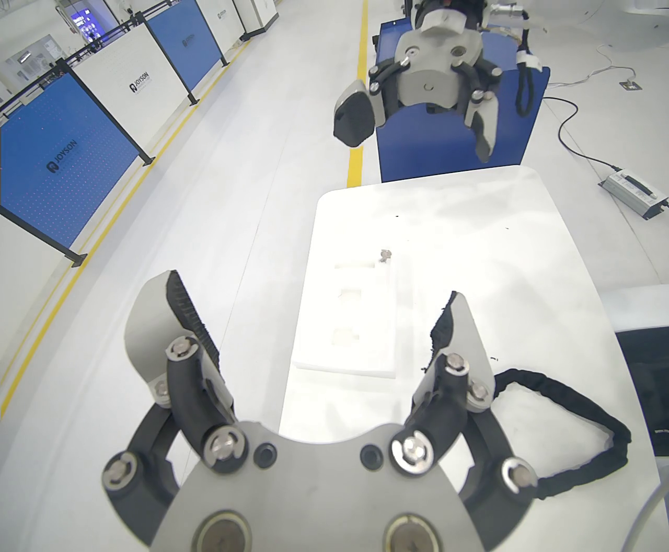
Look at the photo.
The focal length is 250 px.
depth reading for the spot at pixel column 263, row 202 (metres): 1.9
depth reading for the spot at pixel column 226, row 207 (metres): 2.0
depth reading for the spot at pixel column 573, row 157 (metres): 1.3
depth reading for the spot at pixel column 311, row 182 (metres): 1.9
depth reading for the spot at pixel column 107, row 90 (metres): 2.5
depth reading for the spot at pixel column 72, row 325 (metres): 1.8
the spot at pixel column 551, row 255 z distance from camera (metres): 0.5
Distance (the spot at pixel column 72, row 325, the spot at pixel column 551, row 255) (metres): 2.7
